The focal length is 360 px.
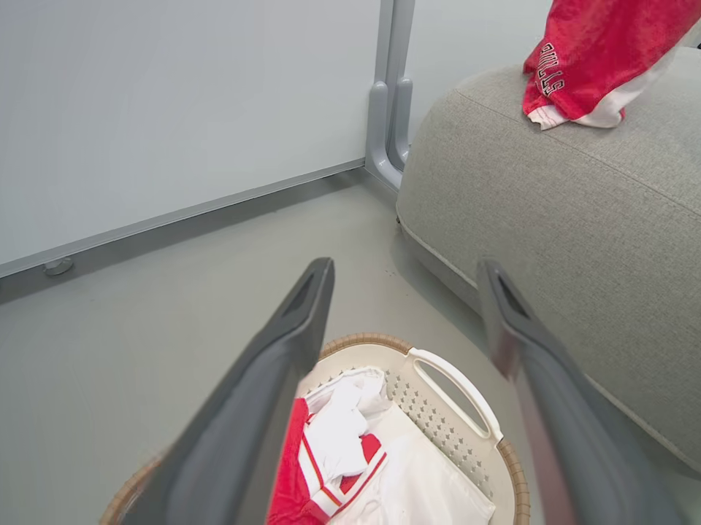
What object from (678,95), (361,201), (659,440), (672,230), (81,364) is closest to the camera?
(672,230)

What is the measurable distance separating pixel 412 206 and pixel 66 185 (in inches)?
17.97

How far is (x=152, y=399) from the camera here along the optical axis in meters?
0.463

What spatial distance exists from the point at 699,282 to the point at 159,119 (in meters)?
0.638

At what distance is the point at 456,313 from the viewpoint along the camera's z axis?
0.570 m

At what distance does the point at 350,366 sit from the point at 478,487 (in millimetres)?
170

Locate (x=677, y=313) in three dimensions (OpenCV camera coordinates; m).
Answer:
(0.292, 0.046, 0.281)

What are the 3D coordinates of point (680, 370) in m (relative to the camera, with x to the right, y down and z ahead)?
(0.307, 0.102, 0.293)

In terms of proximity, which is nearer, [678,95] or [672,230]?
[672,230]

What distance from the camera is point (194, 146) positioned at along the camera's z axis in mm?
549

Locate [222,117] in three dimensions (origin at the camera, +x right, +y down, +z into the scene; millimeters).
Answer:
(-189, -217, 546)

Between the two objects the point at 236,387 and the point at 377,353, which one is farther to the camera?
the point at 377,353

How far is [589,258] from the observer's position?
32.7 cm

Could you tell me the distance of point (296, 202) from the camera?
75.1 cm

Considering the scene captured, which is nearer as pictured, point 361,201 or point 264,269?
point 264,269

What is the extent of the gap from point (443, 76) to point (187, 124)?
53.7 centimetres

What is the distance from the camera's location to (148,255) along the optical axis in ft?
2.068

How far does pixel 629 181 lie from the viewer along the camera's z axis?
298mm

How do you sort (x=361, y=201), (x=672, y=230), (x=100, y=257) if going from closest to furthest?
(x=672, y=230)
(x=100, y=257)
(x=361, y=201)

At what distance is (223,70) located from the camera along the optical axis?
0.506 m

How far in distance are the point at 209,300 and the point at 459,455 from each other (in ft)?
1.355

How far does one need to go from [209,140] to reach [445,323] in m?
0.460

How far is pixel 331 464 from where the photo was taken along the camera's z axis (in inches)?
12.32
